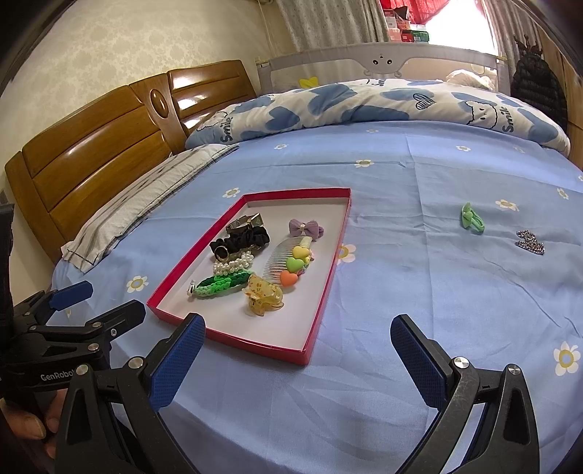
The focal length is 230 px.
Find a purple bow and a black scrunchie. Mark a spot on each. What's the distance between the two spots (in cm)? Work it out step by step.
Purple bow: pixel (310, 228), depth ≈ 30.7 cm
Black scrunchie: pixel (255, 236), depth ≈ 30.7 cm
Difference in the image plane ≈ 7.6 cm
Depth difference = 30.7 - 30.7 = 0.0 cm
Straight-line distance = √(difference in the image plane² + depth difference²) = √(7.6² + 0.0²) = 7.6 cm
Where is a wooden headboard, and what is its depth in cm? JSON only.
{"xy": [173, 106], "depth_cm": 92.6}
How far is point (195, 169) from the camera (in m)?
0.723
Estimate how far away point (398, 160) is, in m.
0.460
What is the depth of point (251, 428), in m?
0.135
